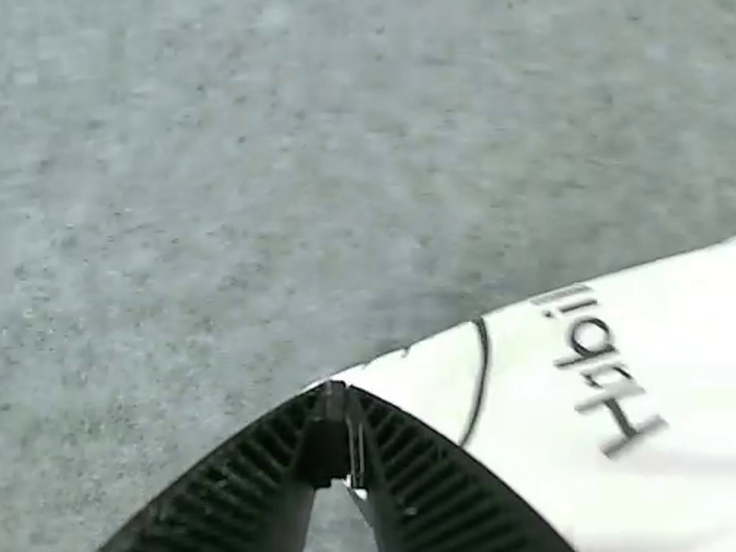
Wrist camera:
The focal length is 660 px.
For the white shirt near (620, 426) versus point (338, 230), closer to the camera is the white shirt near (620, 426).
Taking depth into account, point (19, 548) and the white shirt near (620, 426) are 6.9 inches apart.
Point (19, 548) is at a depth of 7.6 inches.
Along the camera's viewing axis, point (146, 424) is 8.1 inches out.
As the crow flies, point (338, 230) to point (69, 60) is 4.4 inches.
Relative to the camera, point (69, 60) sits at a depth of 9.2 inches.
Point (239, 415) is at a depth of 8.3 inches.
Point (341, 303) lies at roughly 8.9 inches from the camera.
